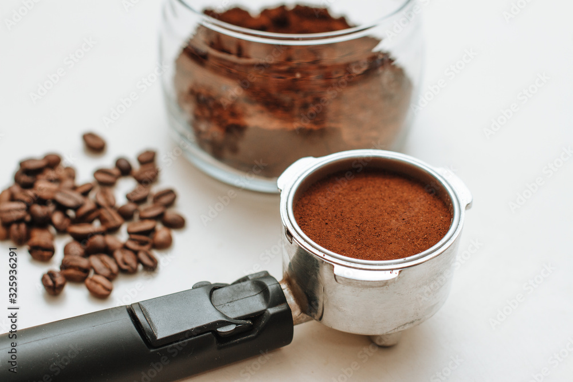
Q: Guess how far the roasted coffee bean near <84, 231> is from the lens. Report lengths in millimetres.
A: I'd say 277 mm.
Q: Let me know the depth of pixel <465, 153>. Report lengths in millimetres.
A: I'd say 319 mm.
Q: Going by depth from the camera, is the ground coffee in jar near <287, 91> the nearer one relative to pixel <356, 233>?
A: no
